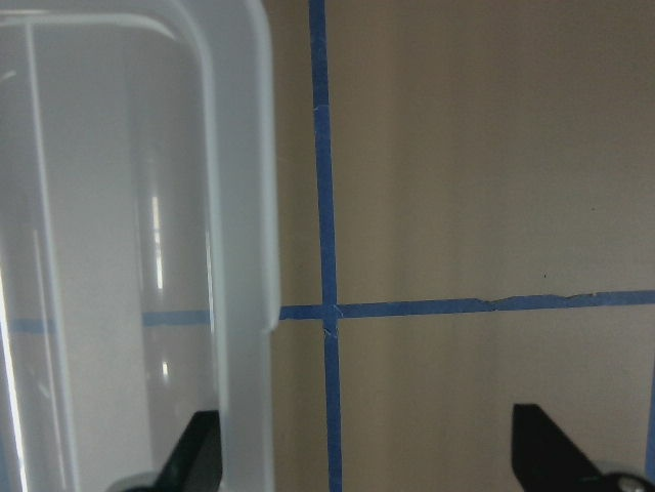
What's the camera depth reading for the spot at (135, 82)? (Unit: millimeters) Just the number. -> 296
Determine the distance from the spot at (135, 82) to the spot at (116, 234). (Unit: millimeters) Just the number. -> 97
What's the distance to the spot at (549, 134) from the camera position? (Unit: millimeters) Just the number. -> 311
